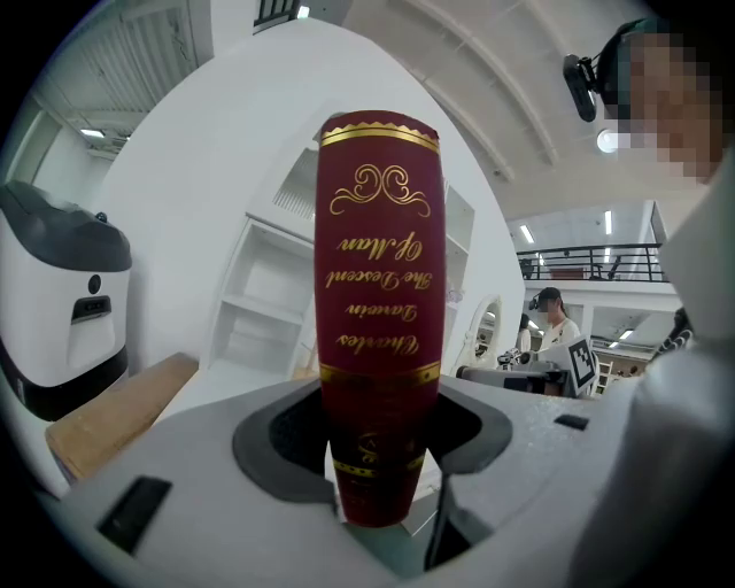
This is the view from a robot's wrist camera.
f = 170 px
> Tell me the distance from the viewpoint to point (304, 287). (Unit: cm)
About 74.6 centimetres from the camera.
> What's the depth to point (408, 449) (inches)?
About 2.9 inches from the camera.
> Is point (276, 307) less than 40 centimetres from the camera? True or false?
False
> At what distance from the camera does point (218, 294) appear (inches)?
About 16.2 inches from the camera.
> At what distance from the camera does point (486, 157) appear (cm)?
Its depth is about 327.8 centimetres.
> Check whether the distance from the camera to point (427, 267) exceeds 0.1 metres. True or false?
False
